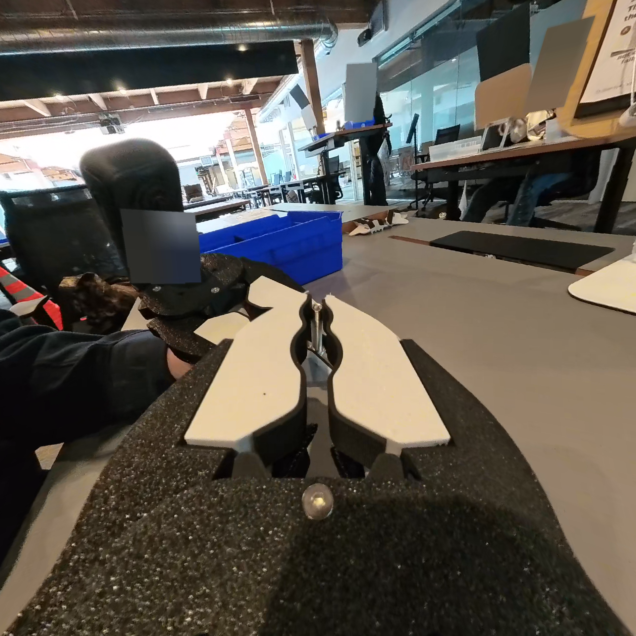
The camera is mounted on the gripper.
[request] How far is it from the spot at pixel (234, 258) over to the spot at pixel (71, 188) (centimetres)? Leave out the unit.
[reply] 149.6
[request] Quick one: depth of the spot at pixel (406, 34) (centimetres)? Leave out the unit.
[reply] 414.1
[request] depth from camera for the spot at pixel (71, 188)
Measure in centimetres. Leave out the unit.
[reply] 117.2
[request] Does the spot at pixel (558, 443) appear deeper in the image than the spot at pixel (374, 171)?
[reply] no
[request] Distance to the spot at pixel (234, 258) exceeds distance to the spot at pixel (120, 193) by how much (centimetres)? Leave out the unit.
[reply] 7.4
